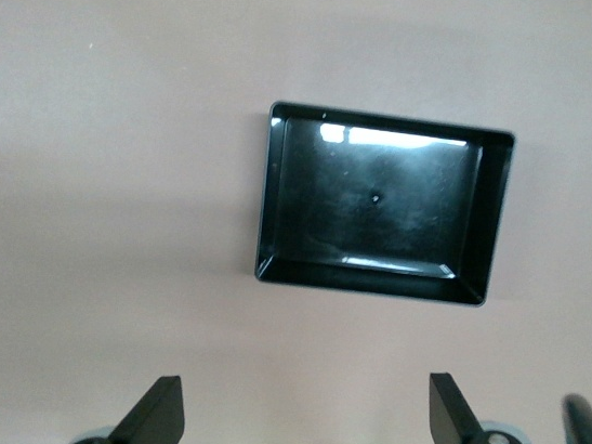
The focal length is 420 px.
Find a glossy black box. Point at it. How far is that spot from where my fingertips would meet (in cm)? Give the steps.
Where the fingertips would meet: at (306, 380), depth ≈ 16.4 cm
Glossy black box: at (382, 204), depth ≈ 65.5 cm
Ahead = object depth − fingertip depth = 65.5 − 16.4 = 49.1 cm
Right of the fingertips ≈ 8.7 cm
Down from the fingertips ≈ -9.7 cm
Straight-line distance = √(ahead² + right² + down²) = √(49.1² + 8.7² + (-9.7)²) = 50.8 cm
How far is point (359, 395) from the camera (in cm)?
71.4
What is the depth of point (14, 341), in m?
0.701
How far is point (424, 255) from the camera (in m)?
0.668
